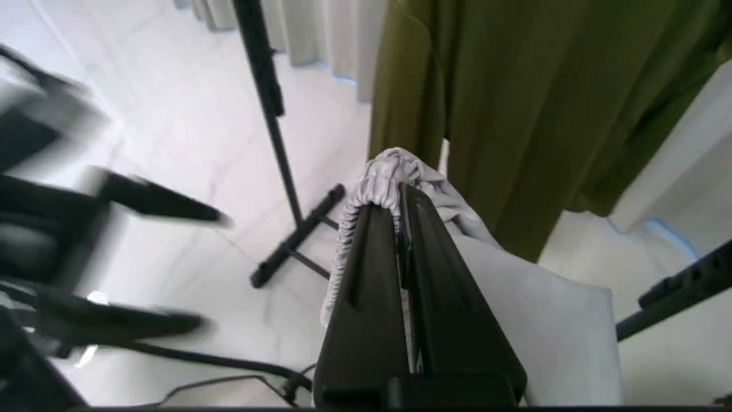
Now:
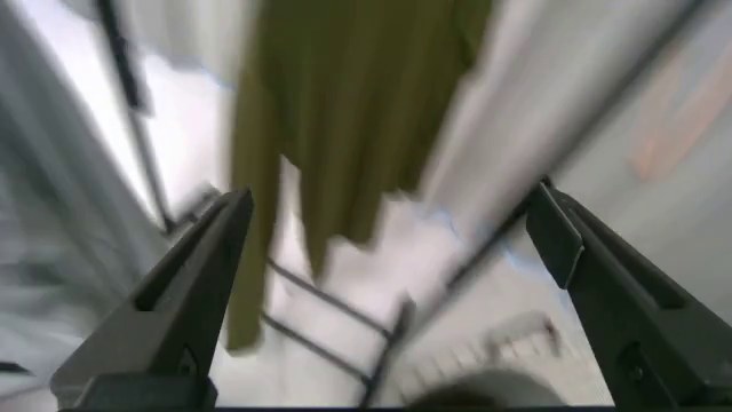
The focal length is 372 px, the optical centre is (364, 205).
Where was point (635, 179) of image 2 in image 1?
out of view
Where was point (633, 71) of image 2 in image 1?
out of view
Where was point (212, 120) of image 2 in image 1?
[334, 115]
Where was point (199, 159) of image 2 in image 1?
[325, 155]
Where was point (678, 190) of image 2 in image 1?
out of view
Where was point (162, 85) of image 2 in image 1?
[288, 84]
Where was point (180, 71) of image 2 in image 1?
[302, 69]
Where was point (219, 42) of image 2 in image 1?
[338, 35]
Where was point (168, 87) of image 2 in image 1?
[293, 86]
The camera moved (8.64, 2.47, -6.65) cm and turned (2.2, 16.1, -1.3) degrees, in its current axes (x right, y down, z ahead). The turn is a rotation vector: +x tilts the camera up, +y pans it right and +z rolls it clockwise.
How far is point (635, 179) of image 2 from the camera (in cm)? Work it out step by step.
Match in image 1: out of view, so can't triangulate
Depth by eye ~ 100.5 cm
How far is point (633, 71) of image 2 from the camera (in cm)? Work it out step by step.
Match in image 1: out of view, so can't triangulate
Depth by eye ~ 38.9 cm
